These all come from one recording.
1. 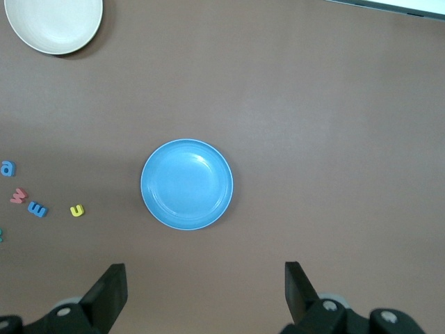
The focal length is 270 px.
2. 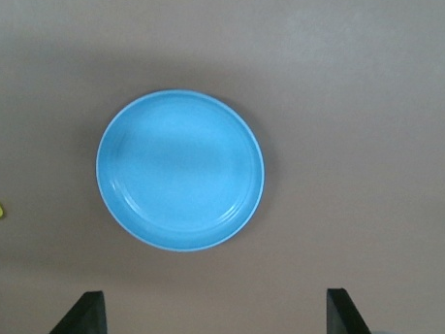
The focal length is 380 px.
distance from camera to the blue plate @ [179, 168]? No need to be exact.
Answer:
roughly 46 centimeters
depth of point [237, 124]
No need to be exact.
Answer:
roughly 43 centimeters
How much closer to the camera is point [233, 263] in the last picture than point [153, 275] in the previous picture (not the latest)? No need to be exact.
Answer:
12 centimeters
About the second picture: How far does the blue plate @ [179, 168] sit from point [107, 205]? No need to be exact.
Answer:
roughly 10 centimeters
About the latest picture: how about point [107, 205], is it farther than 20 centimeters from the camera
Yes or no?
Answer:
yes
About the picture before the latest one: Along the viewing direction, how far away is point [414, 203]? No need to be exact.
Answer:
roughly 60 centimeters
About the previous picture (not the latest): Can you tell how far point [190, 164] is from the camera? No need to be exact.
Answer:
roughly 59 centimeters
